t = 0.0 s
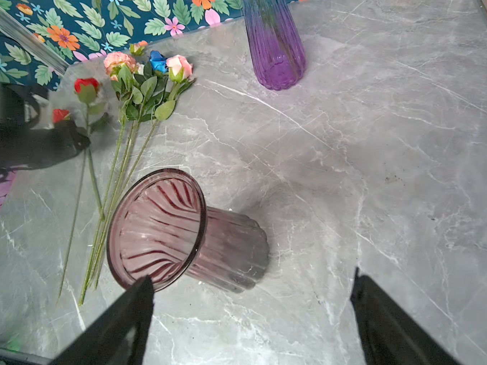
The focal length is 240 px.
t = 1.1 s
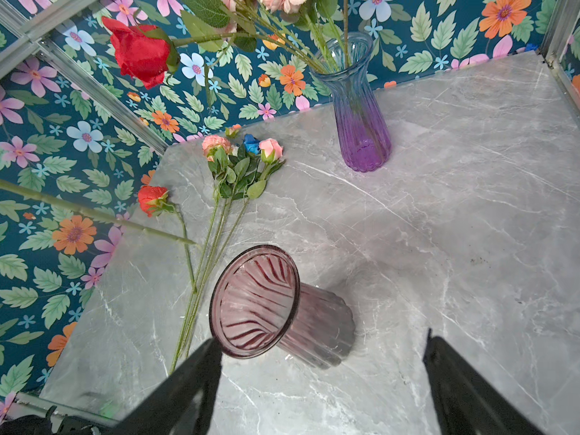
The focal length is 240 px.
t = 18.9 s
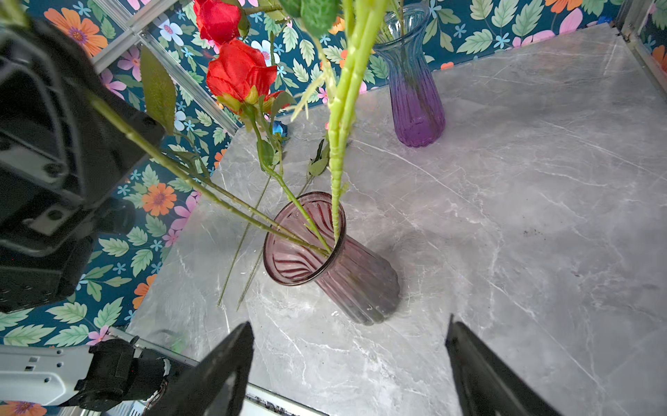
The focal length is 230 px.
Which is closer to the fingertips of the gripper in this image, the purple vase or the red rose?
the red rose
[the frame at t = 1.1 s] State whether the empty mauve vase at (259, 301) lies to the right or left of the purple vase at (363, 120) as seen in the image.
left
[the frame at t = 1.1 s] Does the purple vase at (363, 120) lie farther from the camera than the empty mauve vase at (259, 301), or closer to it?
farther
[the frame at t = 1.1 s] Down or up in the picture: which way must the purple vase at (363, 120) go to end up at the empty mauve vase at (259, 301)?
down
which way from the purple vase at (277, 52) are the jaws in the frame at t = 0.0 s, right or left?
left
